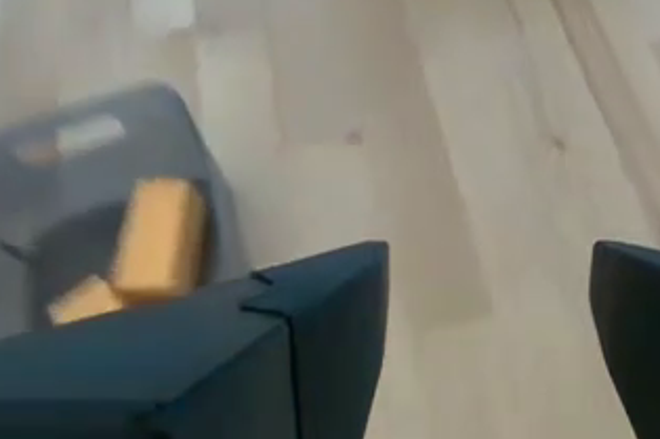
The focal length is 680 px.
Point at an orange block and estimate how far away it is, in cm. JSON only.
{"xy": [156, 276], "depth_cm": 34.8}
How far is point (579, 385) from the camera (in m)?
0.337
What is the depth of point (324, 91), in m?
0.437
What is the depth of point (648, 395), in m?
0.091
